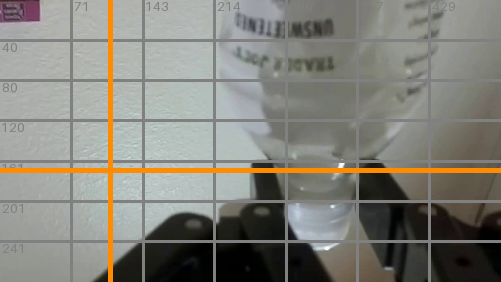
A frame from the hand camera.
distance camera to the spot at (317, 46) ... 5 in
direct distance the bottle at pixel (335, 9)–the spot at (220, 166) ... 51 in
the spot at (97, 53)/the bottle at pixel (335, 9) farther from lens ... The spot at (97, 53)
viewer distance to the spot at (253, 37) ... 5 in
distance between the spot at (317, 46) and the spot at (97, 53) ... 40 in
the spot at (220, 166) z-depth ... 55 in
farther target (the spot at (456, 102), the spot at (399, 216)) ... The spot at (456, 102)
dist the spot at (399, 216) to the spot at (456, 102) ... 83 in
